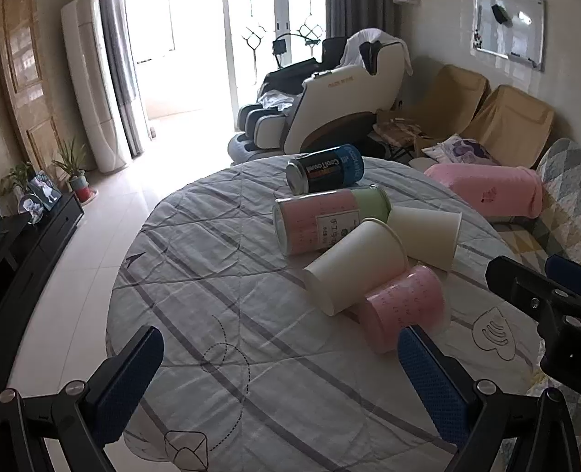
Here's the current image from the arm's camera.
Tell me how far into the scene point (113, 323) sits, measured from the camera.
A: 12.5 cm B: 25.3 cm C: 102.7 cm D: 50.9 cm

B

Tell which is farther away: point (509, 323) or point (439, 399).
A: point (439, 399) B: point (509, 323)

B

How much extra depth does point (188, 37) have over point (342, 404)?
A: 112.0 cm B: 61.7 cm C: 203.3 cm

C

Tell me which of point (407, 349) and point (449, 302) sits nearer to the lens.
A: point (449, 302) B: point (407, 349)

B

